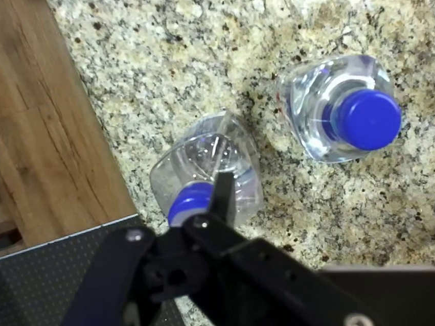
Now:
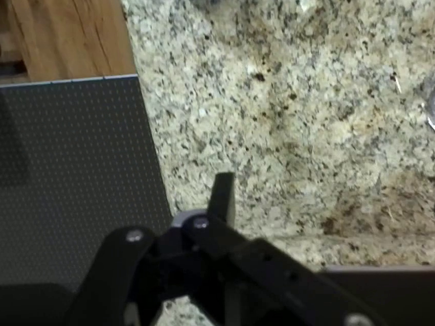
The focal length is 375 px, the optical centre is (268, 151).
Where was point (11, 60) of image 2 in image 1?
[5, 230]
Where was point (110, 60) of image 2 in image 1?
[105, 207]
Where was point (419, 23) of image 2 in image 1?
[429, 163]
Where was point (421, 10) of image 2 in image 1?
[427, 154]
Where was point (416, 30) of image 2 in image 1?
[427, 171]
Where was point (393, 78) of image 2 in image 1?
[418, 217]
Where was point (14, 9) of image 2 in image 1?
[4, 181]
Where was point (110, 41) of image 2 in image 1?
[103, 189]
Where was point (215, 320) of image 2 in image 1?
on the gripper
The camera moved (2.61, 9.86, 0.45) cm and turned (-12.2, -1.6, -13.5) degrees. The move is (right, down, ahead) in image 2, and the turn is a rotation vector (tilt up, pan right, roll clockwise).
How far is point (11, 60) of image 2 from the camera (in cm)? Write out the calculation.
Same point in image 1: (5, 230)
Lens distortion: small
Corrected for the turn = (5, 230) rotated by (12.2, 1.6, 13.5) degrees = (20, 89)
Shift in y = 89 - 60 = 29 px
Pixels from centre = 89 - 151 = -62 px
Depth = (focal length · move down - pixels from centre · move ahead) / shift = (375 · 9.86 - (-62) · 0.45) / 29 = (3697.5 - (-27.9)) / 29 = 3725.4 / 29 = 128.5 cm
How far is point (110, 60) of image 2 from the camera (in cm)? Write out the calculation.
Same point in image 1: (105, 207)
Lens distortion: small
Corrected for the turn = (105, 207) rotated by (12.2, 1.6, 13.5) degrees = (118, 89)
Shift in y = 89 - 60 = 29 px
Pixels from centre = 89 - 151 = -62 px
Depth = (focal length · move down - pixels from centre · move ahead) / shift = (375 · 9.86 - (-62) · 0.45) / 29 = (3697.5 - (-27.9)) / 29 = 3725.4 / 29 = 128.5 cm
